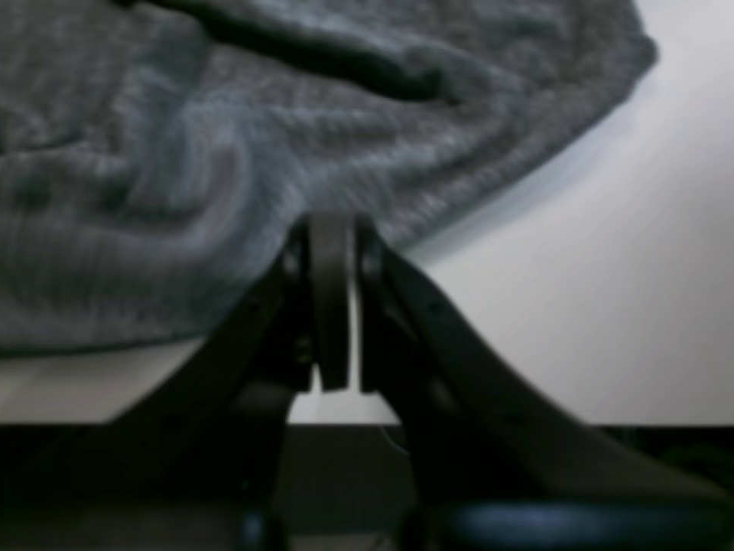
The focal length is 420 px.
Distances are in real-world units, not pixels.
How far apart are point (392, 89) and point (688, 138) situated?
0.492ft

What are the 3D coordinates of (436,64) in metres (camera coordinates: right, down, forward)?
(0.024, -0.074, 0.149)

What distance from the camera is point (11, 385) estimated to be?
12.1cm

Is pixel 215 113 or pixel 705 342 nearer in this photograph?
pixel 215 113

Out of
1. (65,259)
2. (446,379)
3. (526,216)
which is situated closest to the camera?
(446,379)

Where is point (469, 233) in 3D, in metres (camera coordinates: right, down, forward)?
(0.041, -0.017, 0.171)

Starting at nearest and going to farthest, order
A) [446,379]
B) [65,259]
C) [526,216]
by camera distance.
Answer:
[446,379] < [65,259] < [526,216]

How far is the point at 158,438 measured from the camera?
0.174 ft

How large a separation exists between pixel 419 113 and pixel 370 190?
3.5 cm

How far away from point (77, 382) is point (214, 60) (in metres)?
0.112

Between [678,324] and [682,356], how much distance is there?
15 mm

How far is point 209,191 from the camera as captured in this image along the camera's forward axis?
0.128 metres

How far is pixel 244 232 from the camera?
0.420 ft

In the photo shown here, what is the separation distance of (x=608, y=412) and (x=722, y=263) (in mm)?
93

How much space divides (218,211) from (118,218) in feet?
0.095

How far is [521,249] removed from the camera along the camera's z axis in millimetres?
177

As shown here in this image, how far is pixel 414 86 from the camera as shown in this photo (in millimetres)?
149

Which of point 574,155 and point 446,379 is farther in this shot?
point 574,155

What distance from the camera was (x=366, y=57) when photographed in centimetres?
14.3

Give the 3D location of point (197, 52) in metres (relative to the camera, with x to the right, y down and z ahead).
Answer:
(-0.056, -0.074, 0.136)

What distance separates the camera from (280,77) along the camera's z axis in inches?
5.58

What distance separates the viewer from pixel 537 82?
0.164m

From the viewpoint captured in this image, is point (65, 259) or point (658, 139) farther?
point (658, 139)
